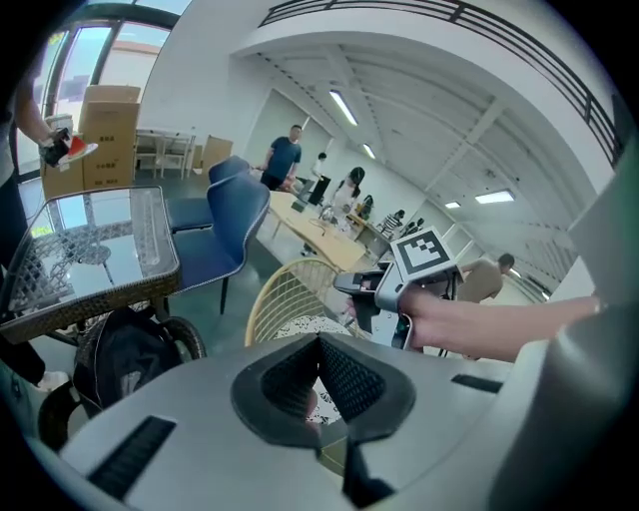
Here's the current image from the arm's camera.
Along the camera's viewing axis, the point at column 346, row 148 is 5033 mm out.
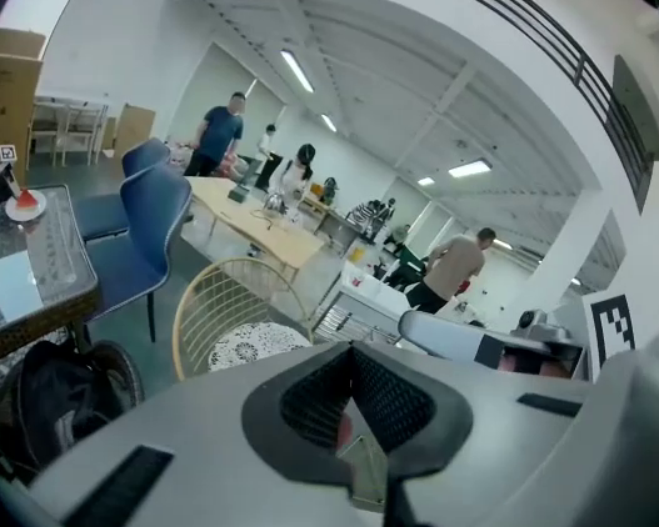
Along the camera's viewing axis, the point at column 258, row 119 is 4260 mm out.
